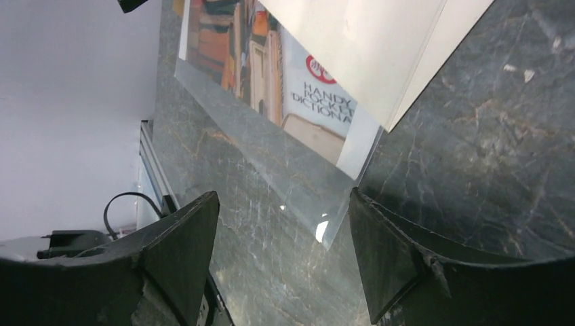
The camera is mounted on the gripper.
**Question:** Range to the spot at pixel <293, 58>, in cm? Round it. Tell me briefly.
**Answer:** The spot at pixel <293, 58> appears at a camera distance of 18cm.

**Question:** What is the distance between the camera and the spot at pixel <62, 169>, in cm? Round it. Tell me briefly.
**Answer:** From where the picture was taken, the spot at pixel <62, 169> is about 55cm away.

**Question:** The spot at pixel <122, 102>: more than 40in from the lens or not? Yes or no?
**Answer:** no

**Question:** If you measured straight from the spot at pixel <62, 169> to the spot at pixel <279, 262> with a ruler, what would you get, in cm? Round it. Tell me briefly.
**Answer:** The straight-line distance between the spot at pixel <62, 169> and the spot at pixel <279, 262> is 54cm.

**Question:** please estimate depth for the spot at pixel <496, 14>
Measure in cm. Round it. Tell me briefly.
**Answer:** The camera sees the spot at pixel <496, 14> at a depth of 10cm.

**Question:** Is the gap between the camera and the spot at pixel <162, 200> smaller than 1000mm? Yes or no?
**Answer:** yes

